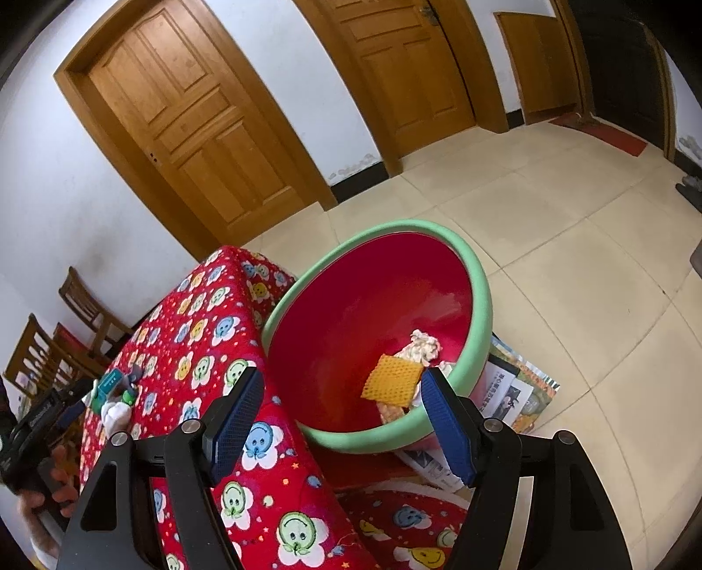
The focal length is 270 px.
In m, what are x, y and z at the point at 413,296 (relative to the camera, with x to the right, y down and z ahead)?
(0.097, -0.006, 0.371)

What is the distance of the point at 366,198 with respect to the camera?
4.819 ft

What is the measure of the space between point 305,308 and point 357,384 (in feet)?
0.517

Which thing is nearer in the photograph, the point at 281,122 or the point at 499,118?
the point at 281,122

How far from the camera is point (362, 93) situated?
1131 mm

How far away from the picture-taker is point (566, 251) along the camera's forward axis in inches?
27.59

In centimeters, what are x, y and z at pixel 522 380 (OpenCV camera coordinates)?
(27.6, 12.4, 34.2)

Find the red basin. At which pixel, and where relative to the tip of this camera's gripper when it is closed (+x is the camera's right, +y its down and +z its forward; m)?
[480, 298], offset (0.101, -0.038, 0.057)

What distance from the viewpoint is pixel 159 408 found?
0.246 metres

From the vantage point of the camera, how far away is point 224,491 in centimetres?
14.9

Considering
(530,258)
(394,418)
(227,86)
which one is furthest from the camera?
(227,86)

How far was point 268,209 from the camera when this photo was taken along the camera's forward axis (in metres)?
1.688

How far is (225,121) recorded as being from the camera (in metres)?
1.232

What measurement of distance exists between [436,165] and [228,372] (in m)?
1.581

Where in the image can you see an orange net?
(392, 385)

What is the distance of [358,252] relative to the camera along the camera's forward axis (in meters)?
0.335

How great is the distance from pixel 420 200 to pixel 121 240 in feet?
6.151

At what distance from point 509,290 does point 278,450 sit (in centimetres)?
82.0

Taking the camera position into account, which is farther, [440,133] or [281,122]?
[440,133]
